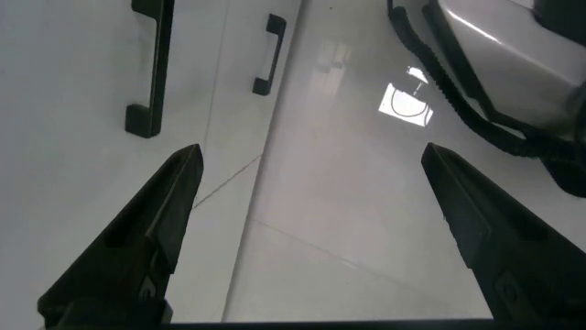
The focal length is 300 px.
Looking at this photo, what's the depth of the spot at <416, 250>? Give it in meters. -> 0.651
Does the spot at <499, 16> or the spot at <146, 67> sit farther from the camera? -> spot at <499, 16>
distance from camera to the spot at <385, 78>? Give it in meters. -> 0.556
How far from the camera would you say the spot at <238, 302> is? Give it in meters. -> 0.858
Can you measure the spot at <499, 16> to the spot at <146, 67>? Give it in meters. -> 0.353
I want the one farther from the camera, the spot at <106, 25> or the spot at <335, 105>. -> spot at <335, 105>
